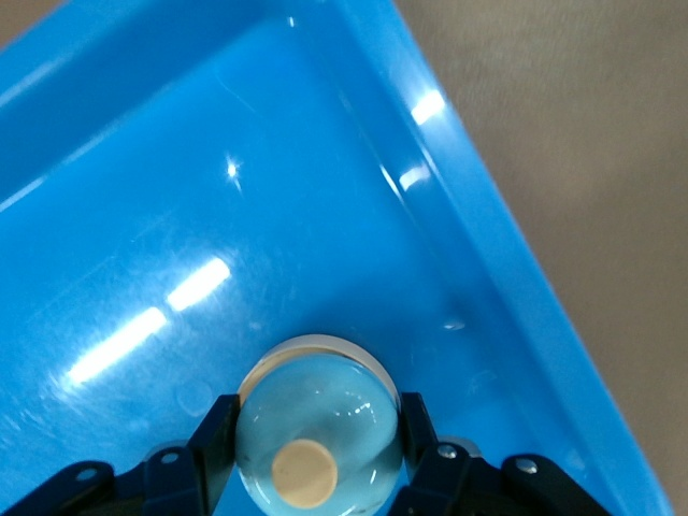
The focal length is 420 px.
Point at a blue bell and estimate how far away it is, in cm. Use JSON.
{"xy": [318, 423], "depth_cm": 12.6}
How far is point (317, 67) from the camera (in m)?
0.150
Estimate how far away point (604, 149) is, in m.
0.149
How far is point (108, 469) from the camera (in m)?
0.106
